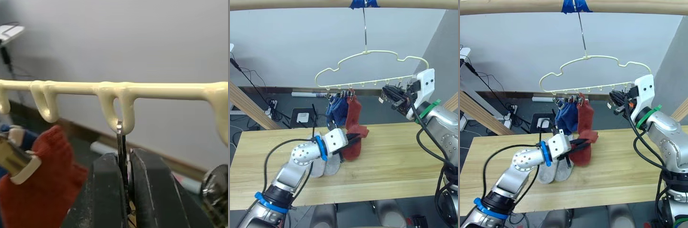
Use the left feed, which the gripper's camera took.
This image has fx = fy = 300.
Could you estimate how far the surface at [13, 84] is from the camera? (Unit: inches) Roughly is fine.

6 inches

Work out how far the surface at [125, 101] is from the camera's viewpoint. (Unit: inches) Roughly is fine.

4 inches

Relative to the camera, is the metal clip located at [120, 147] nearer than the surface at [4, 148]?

yes

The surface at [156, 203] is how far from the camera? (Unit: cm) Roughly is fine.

7 centimetres

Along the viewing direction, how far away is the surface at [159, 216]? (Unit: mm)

65 millimetres

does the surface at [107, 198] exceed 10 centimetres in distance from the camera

no

